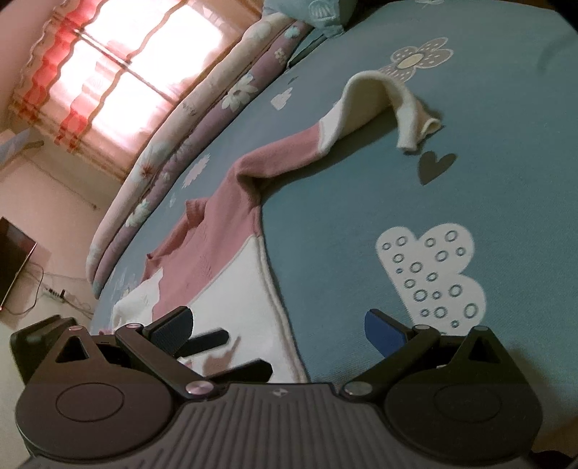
1. How far is the spot at pixel (93,149) located from the spot at pixel (378,73) in mm? Roughly is fine.
approx 2928 millimetres
2. At what distance from the camera does the spot at pixel (451,139) appear in mm? Roughly is fine.
Looks like 198 millimetres.
3. What's the depth of the spot at pixel (161,341) in this frame in mm? Roughly is fine.
I'd estimate 96 millimetres.
4. Distance of the spot at pixel (378,73) from camera < 300 millimetres? Reply YES or NO.
YES
5. How far does the spot at pixel (93,149) lie from the point of view of this shot in mm? Roughly is fine.
2133 millimetres, roughly.
6. Give the depth of the spot at pixel (394,71) relative to the camera. Answer in mm. Roughly is fine.
Roughly 323 millimetres.
7. distance from camera to the spot at pixel (160,133) in mm? Roughly is fine.
Depth: 952 millimetres.
